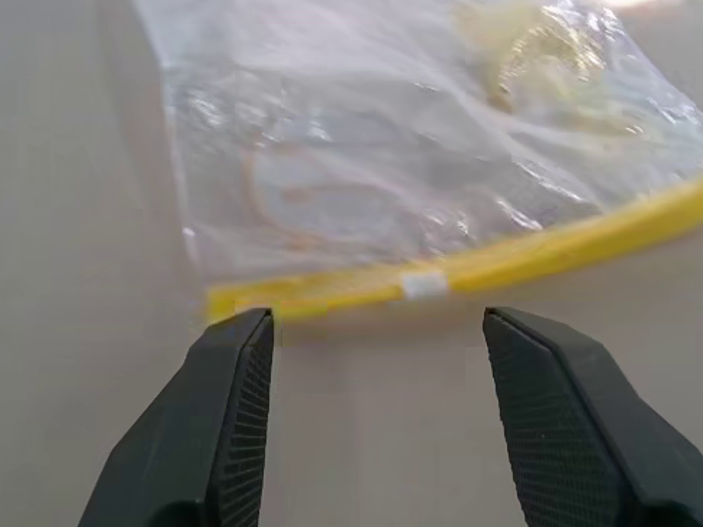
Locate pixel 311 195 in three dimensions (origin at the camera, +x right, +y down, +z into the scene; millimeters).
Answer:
(-10, -17, 148)

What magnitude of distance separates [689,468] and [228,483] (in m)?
0.049

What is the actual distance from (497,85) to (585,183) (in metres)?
0.042

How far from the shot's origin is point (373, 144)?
0.158m

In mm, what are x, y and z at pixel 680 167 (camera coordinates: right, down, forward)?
(97, -28, 175)

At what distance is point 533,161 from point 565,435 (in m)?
0.112

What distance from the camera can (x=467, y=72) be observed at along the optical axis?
0.186 meters

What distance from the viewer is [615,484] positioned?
61 millimetres

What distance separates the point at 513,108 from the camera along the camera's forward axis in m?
0.181

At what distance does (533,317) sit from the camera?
0.094 metres

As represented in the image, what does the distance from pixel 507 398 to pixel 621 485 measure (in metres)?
0.033

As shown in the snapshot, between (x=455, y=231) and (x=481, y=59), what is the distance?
6.8 cm

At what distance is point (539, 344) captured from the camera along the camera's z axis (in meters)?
0.081

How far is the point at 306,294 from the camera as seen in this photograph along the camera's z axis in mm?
136

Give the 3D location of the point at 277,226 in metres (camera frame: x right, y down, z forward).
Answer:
(-0.019, -0.009, 0.147)

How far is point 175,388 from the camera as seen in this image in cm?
7.0

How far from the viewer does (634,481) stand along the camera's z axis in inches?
2.34

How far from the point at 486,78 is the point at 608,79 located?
0.041 metres
